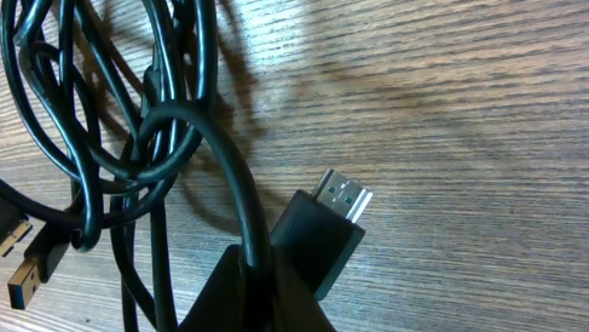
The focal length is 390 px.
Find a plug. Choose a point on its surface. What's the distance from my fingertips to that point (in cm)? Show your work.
Where the fingertips would meet: pixel (257, 263), depth ≈ 9.5 cm
Plug: pixel (317, 234), depth ≈ 10.4 cm
Ahead = object depth − fingertip depth = 10.4 − 9.5 = 0.9 cm
Right of the fingertips ≈ 1.6 cm
Down from the fingertips ≈ -0.4 cm
Distance = √(ahead² + right² + down²) = √(0.9² + 1.6² + (-0.4)²) = 1.9 cm
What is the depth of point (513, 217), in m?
0.11
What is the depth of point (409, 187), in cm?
12.7
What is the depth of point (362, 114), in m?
0.13
